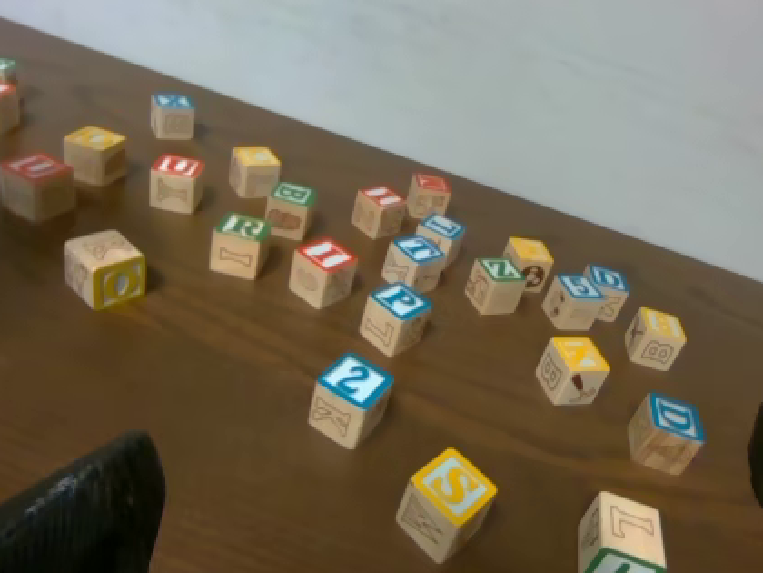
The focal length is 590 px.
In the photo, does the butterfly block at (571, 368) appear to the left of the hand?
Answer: no
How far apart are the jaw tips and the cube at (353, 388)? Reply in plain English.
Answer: Something like 20.0 cm.
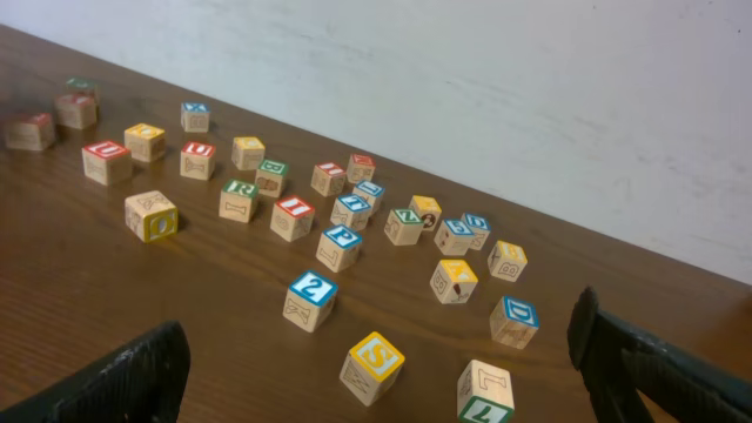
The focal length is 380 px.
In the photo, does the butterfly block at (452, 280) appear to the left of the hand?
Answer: no
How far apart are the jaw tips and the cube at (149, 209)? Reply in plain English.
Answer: Something like 29.1 cm.
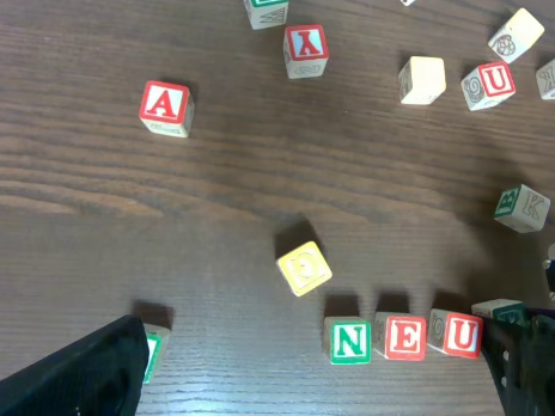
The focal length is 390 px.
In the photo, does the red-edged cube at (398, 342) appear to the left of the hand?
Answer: no
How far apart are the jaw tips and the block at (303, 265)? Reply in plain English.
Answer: Something like 18.5 cm.
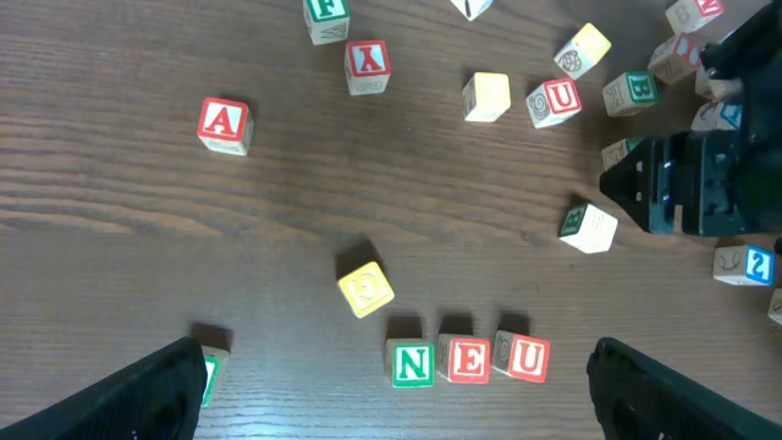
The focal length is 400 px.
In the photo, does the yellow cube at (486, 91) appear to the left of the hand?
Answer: no
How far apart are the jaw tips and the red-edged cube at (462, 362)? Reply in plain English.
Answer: Something like 20.6 cm.
